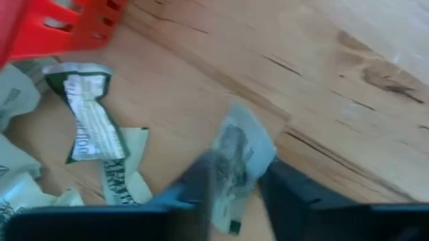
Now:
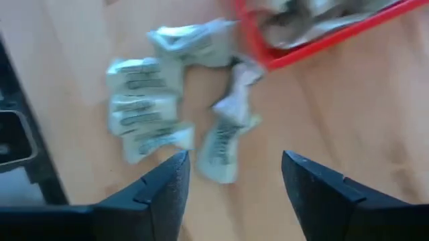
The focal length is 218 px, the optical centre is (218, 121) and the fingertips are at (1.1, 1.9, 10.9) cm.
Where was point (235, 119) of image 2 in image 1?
[107, 153]
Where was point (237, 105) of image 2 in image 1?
[95, 137]
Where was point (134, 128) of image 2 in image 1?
out of view
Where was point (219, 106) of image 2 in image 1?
[75, 155]
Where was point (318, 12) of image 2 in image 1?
out of view
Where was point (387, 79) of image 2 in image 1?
out of view
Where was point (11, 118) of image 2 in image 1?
out of view
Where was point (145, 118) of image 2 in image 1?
out of view
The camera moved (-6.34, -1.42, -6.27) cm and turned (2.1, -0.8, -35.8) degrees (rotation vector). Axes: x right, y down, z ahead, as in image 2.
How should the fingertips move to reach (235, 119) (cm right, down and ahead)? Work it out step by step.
In image 1: (107, 153)
Lens distortion: small
With the camera's turn undone = (107, 153) rotated by (-2.1, 0.8, 35.8) degrees = (110, 91)
Disparity in x = 110 - 235 = -125 px
Pixels from centre = 110 - 218 = -108 px
Depth = (focal length * move right - pixels from centre * move ahead) / disparity = (218 * (-6.34) - (-108) * (-6.27)) / (-125) = (-1382.12 - 677.16) / (-125) = -2059.28 / (-125) = 16.5 cm
Right of the camera = (x - centre x) * depth / focal length = (235 - 218) * 16.5 / 218 = 1.3 cm
Down from the camera = (y - centre y) * depth / focal length = (119 - 121) * 16.5 / 218 = -0.2 cm
Offset = (right, down, depth) - fingertips = (1.3, -0.2, 16.5) - (1.1, 1.9, 10.9) = (0.2, -2.1, 5.6) cm
Between the fingers? no
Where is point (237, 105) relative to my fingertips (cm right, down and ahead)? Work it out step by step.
In image 1: (95, 137)
Lens distortion: small
With the camera's turn undone = (95, 137) rotated by (-2.1, 0.8, 35.8) degrees = (110, 71)
Disparity in x = 110 - 237 = -127 px
Pixels from centre = 110 - 218 = -108 px
Depth = (focal length * move right - pixels from centre * move ahead) / disparity = (218 * (-6.34) - (-108) * (-6.27)) / (-127) = (-1382.12 - 677.16) / (-127) = -2059.28 / (-127) = 16.2 cm
Right of the camera = (x - centre x) * depth / focal length = (237 - 218) * 16.2 / 218 = 1.4 cm
Down from the camera = (y - centre y) * depth / focal length = (105 - 121) * 16.2 / 218 = -1.2 cm
Offset = (right, down, depth) - fingertips = (1.4, -1.2, 16.2) - (1.1, 1.9, 10.9) = (0.3, -3.1, 5.3) cm
Between the fingers? no
